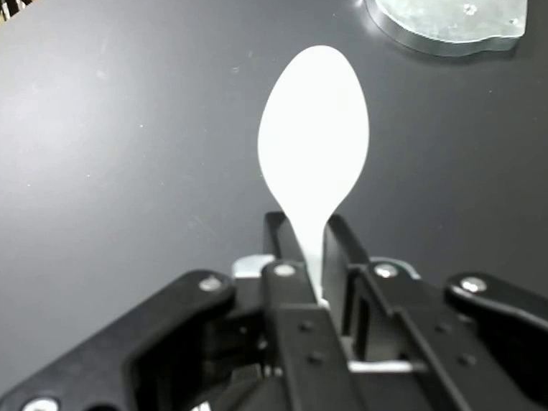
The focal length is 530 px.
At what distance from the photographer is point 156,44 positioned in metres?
0.505

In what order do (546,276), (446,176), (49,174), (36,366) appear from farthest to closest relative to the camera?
(446,176)
(546,276)
(49,174)
(36,366)

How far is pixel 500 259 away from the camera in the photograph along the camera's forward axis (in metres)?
0.446

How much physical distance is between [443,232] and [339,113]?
1.028ft

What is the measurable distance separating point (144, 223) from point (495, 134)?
33.8 centimetres

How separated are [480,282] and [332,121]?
0.063m

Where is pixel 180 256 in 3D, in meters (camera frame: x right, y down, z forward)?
(-0.071, 0.039, 0.394)

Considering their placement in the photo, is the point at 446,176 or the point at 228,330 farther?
the point at 446,176

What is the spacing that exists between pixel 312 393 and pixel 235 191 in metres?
0.357

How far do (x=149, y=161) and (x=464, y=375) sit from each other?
1.229ft

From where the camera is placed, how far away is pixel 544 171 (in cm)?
50.4

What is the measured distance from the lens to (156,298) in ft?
0.375

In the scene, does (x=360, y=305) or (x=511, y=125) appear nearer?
(x=360, y=305)

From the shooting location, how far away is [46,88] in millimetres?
453

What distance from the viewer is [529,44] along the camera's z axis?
600 millimetres

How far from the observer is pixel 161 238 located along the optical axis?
39.9 centimetres

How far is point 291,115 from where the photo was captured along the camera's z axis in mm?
165

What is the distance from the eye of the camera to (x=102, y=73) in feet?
1.553

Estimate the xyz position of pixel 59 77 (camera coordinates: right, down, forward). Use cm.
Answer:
(-19.7, -11.7, 46.2)

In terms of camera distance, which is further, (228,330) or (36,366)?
(36,366)

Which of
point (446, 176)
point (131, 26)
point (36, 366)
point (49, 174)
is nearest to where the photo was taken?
point (36, 366)

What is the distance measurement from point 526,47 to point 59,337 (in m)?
0.549

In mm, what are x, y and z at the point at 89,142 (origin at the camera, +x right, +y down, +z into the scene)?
(-157, -53, 432)
